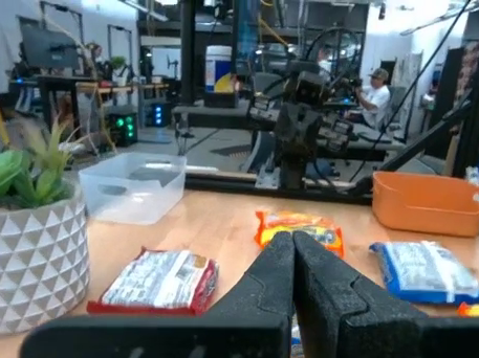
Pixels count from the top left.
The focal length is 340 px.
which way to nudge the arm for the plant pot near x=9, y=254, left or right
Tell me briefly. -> I'm going with left.
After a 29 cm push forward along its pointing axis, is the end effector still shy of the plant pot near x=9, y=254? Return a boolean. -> false
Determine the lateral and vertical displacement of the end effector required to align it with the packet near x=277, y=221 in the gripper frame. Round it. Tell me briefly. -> Move 2 cm right and 17 cm down.
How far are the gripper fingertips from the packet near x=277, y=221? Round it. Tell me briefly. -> About 43 cm straight-line.
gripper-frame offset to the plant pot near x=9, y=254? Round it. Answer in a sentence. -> It's 23 cm left, 10 cm down and 16 cm forward in the gripper's frame.
